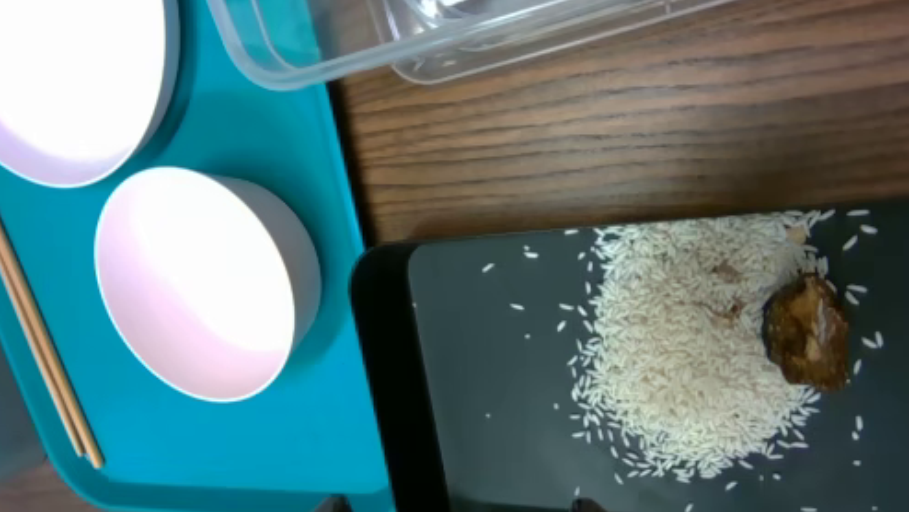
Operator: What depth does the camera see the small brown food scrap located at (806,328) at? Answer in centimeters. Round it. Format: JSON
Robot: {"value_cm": 23}
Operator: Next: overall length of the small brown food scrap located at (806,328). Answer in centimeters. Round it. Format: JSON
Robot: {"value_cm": 4}
